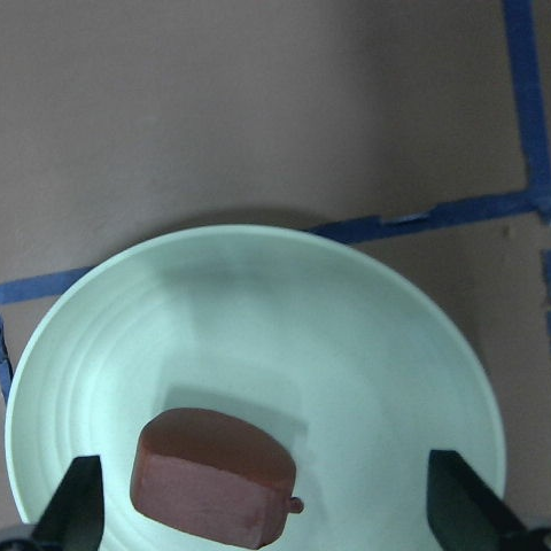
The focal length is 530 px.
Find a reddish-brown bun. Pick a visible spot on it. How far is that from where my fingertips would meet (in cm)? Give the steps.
Where the fingertips would meet: pixel (261, 468), depth ~ 16.0 cm
Reddish-brown bun: pixel (214, 475), depth ~ 18.9 cm
Ahead = object depth - fingertip depth = 18.9 - 16.0 = 2.9 cm
Right of the fingertips ~ -1.5 cm
Down from the fingertips ~ 1.3 cm
Distance = sqrt(ahead**2 + right**2 + down**2) = sqrt(2.9**2 + (-1.5)**2 + 1.3**2) = 3.5 cm
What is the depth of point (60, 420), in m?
0.232
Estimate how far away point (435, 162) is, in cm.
20.7
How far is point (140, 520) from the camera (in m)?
0.242
